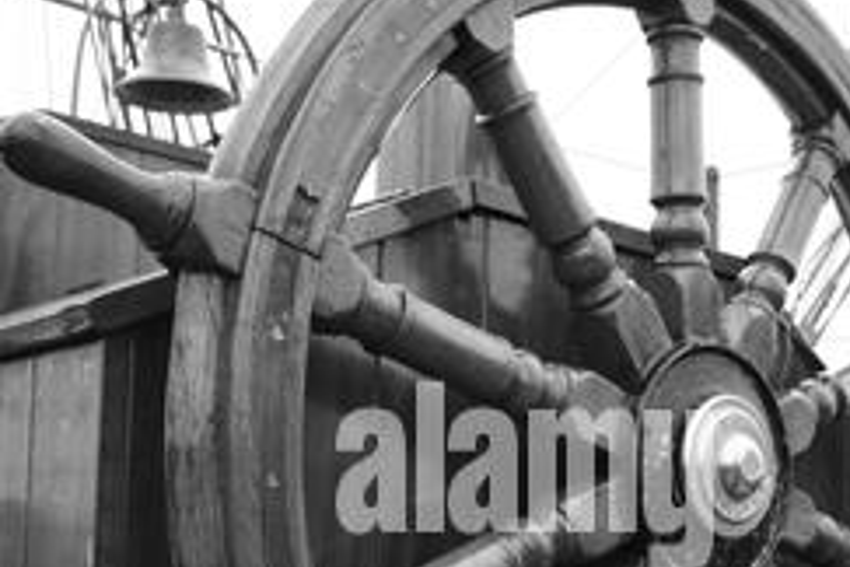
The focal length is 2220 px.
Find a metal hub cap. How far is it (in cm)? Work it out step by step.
Pixel: (729, 467)
Opposite edges: (722, 397), (736, 533)
Apparent size = √((736 - 722)² + (533 - 397)²) = 137 px
Real size ≈ 14.3 cm
Depth = focal length × real size / apparent size = 2220 × 14.3 / 137 = 231.7 cm
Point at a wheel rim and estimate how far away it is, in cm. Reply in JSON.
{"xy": [267, 491], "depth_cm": 197.4}
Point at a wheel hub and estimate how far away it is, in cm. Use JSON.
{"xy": [715, 467], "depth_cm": 230.0}
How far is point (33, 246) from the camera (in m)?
2.651
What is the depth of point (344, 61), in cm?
206.4
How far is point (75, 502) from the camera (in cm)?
207.4
